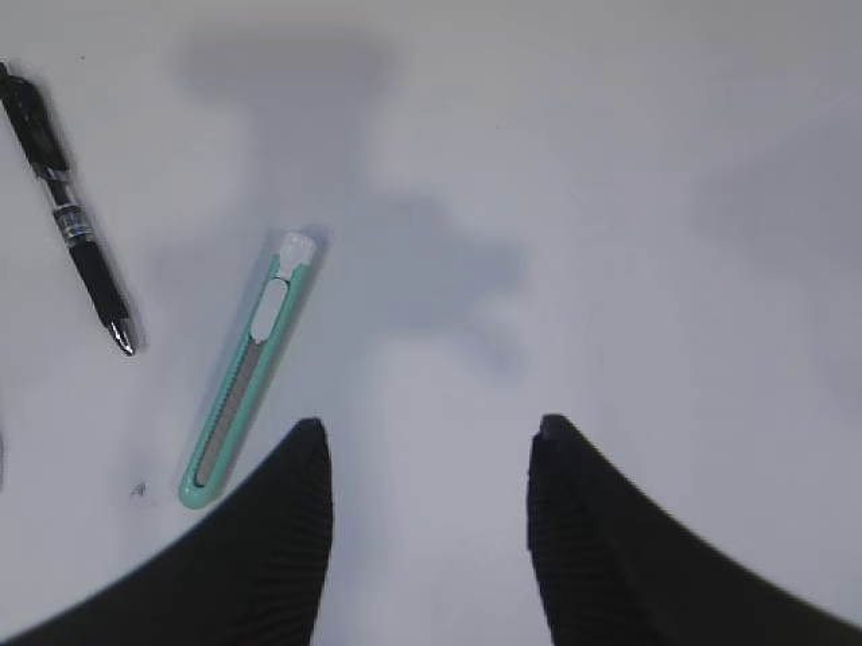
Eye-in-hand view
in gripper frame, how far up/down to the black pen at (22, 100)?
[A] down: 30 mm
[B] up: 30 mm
B
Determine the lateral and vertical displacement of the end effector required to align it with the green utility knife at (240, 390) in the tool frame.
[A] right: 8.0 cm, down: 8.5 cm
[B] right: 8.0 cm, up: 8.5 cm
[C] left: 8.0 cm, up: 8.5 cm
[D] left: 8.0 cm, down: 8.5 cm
D
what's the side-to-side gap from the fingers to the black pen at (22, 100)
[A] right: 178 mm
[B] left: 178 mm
B
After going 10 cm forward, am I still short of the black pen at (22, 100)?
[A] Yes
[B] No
A
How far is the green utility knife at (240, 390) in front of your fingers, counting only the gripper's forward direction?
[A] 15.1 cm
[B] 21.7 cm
A
